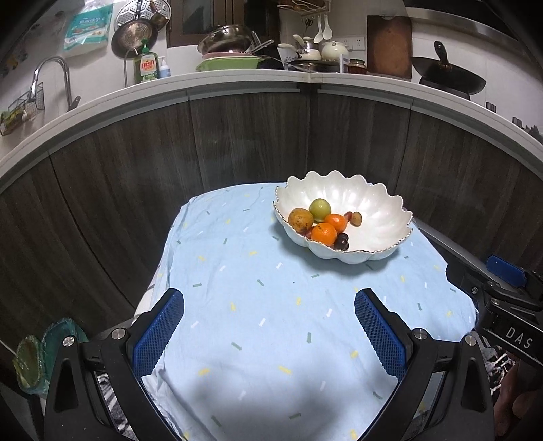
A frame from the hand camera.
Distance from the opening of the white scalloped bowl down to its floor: 5.8 cm
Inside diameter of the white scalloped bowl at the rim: 26.9 cm
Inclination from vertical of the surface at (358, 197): 42 degrees
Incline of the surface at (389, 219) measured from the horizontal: 50 degrees
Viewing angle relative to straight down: 54 degrees
